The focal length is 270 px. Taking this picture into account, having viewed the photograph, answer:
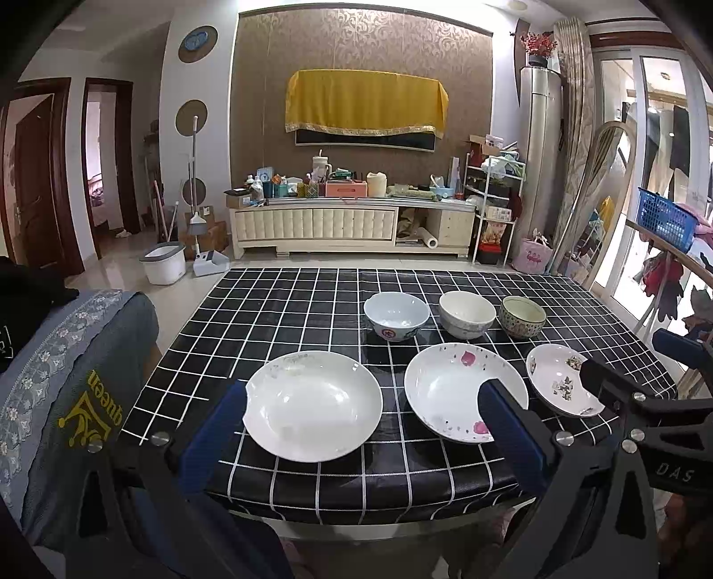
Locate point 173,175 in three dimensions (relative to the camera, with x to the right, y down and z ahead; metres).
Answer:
(-1.553, -1.022, 1.706)

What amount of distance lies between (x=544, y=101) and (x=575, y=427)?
2233 millimetres

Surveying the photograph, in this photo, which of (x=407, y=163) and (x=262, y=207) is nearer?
(x=262, y=207)

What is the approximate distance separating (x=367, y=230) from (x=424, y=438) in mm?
1647

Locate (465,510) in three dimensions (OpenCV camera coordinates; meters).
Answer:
(0.140, 0.282, 0.262)

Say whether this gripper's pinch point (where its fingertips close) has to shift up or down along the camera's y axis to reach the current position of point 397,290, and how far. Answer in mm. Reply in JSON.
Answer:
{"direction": "up", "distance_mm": 55}

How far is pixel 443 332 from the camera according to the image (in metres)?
0.503

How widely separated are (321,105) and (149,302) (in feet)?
5.573

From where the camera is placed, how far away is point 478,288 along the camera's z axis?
67.1 centimetres

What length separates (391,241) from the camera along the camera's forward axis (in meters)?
1.884

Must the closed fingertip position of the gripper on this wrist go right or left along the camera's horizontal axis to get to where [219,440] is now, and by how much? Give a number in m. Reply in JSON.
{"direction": "left", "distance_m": 0.052}

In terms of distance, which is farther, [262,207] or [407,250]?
[407,250]

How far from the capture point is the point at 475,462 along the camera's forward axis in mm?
271

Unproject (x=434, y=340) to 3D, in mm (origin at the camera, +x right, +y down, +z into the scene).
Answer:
(135, 77, 482)

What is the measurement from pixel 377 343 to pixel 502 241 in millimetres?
1870

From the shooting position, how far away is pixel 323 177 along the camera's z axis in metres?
1.673

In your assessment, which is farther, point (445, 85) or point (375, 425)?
point (445, 85)

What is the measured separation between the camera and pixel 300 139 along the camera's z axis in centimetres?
170.5

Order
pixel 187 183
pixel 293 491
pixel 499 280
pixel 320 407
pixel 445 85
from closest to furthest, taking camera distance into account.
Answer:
1. pixel 293 491
2. pixel 320 407
3. pixel 499 280
4. pixel 445 85
5. pixel 187 183

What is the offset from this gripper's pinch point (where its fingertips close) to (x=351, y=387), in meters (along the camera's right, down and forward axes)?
(-0.012, 0.089, 0.237)

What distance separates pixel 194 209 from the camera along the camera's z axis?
1.457m

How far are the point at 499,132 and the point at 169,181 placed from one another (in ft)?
9.199

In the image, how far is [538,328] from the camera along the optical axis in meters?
0.451

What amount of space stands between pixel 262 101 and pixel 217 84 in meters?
0.439

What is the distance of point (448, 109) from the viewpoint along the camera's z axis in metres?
1.675

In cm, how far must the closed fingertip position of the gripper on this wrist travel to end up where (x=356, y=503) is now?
21.0

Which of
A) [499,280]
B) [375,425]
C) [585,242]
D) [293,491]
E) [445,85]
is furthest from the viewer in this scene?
[585,242]
